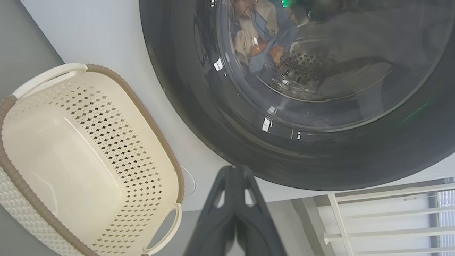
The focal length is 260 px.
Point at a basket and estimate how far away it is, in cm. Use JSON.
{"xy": [73, 160], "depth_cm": 44.7}
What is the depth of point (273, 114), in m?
0.406
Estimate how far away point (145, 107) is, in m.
0.455
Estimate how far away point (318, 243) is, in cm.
160.5
